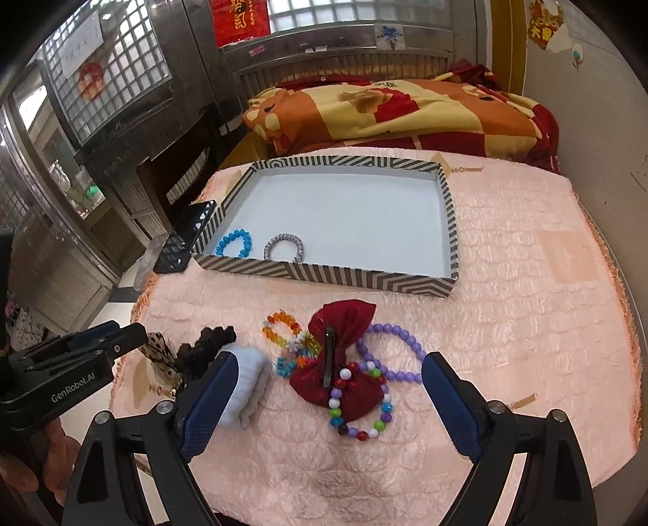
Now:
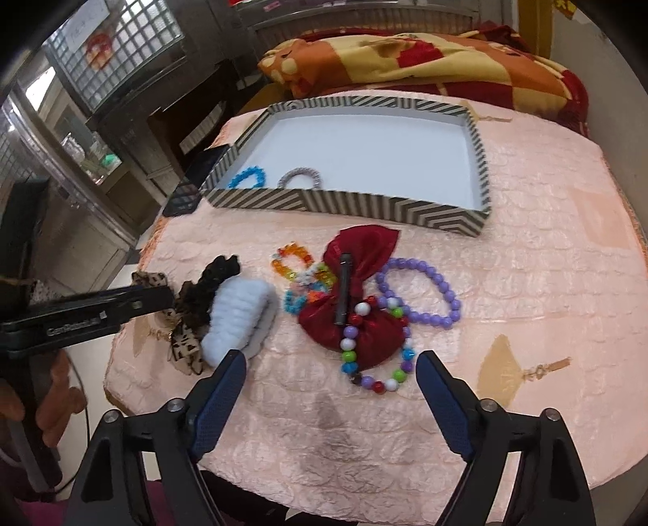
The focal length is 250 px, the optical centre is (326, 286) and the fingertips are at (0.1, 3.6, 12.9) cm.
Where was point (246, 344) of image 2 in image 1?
[246, 404]
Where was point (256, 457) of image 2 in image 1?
[260, 498]
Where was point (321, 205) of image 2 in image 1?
[305, 275]
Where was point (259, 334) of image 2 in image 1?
[256, 394]
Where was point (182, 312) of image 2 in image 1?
[181, 372]
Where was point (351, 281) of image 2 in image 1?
[334, 351]
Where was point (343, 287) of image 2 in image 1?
[328, 357]
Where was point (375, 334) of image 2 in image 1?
[357, 393]
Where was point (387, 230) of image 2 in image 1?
[365, 304]
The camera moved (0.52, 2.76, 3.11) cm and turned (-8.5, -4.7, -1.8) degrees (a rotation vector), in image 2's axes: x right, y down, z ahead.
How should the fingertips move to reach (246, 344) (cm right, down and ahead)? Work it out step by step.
In image 1: (246, 404)
Lens distortion: too large to triangulate
Depth ≈ 18.5 cm
Right of the camera ≈ -6.2 cm
Down from the camera ≈ 4.5 cm
Offset = (right, down, depth) - fingertips = (-6.2, 4.5, 18.5) - (0.1, 3.6, 12.9) = (-6.3, 0.9, 5.6) cm
Between the fingers? no
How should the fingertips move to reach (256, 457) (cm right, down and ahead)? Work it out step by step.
In image 1: (260, 498)
Lens distortion: too large to triangulate
Depth ≈ 16.5 cm
Right of the camera ≈ -5.7 cm
Down from the camera ≈ 14.1 cm
Offset = (right, down, depth) - fingertips = (-5.7, 14.1, 16.5) - (0.1, 3.6, 12.9) = (-5.8, 10.5, 3.6) cm
Between the fingers? no
